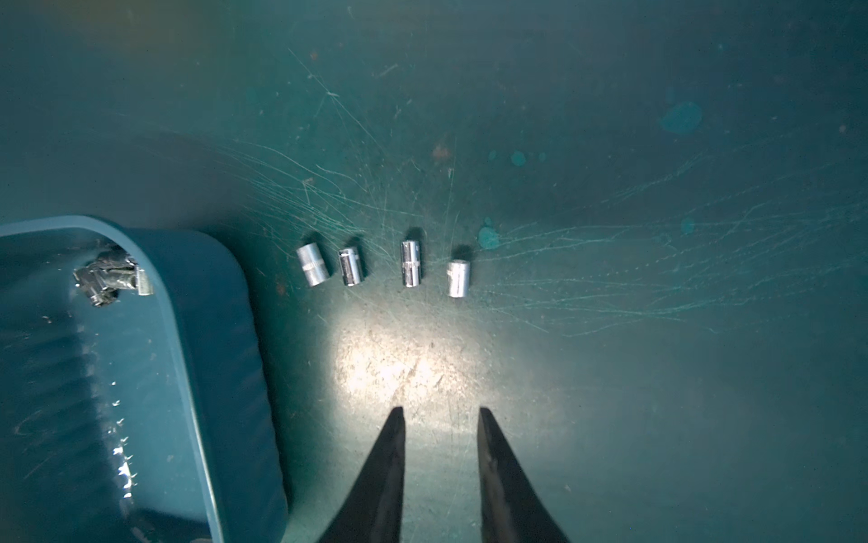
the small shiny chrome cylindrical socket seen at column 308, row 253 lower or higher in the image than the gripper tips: higher
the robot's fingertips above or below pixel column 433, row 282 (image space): below
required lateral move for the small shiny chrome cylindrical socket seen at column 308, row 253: left
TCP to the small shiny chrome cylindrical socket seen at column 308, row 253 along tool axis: 10.4 centimetres
